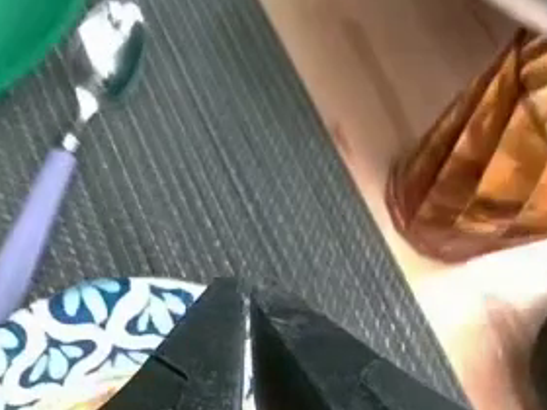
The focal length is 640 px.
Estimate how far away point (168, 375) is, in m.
0.070
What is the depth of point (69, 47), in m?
0.316
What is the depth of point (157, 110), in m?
0.313
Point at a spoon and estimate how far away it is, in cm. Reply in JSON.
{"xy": [108, 41], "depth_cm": 32.2}
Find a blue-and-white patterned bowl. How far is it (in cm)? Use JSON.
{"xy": [77, 340], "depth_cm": 22.3}
